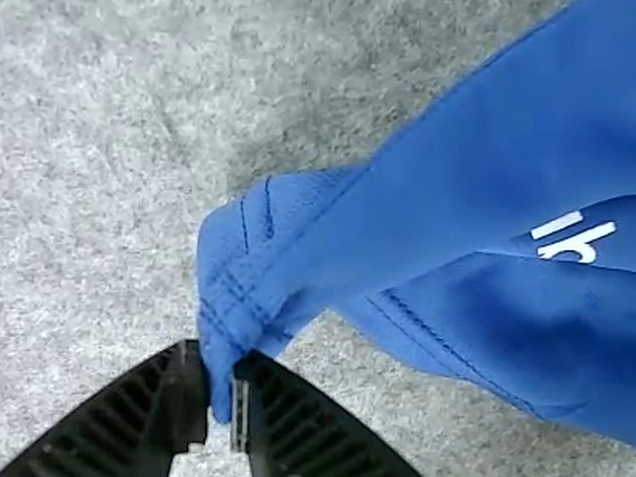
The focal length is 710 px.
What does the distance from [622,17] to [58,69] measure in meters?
0.125

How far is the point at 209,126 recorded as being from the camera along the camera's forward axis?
182 mm

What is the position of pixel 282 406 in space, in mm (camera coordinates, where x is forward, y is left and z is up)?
(113, 6, -27)

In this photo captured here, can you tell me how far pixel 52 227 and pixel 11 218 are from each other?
1.1 cm

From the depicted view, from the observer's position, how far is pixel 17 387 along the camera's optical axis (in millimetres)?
212

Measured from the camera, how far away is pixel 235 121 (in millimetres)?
182

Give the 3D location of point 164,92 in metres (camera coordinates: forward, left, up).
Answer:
(0.177, 0.039, 0.037)

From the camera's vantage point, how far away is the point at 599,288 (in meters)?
0.202

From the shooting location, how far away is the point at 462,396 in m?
0.230

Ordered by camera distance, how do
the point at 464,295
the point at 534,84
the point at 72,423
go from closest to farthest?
the point at 72,423, the point at 534,84, the point at 464,295

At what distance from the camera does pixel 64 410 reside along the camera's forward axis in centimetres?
21.8

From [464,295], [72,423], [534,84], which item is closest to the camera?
[72,423]

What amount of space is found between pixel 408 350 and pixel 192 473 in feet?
0.282

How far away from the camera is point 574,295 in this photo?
0.202m

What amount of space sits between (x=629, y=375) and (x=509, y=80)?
10.8 cm

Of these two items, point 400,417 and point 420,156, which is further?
point 400,417

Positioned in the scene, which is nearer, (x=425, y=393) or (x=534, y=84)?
(x=534, y=84)

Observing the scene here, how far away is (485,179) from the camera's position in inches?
5.90

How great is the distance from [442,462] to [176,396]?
0.486 feet

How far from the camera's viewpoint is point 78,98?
0.174 meters

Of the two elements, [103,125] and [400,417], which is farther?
[400,417]

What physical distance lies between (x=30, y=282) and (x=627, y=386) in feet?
0.566

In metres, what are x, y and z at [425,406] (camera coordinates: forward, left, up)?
(0.230, -0.034, -0.054)
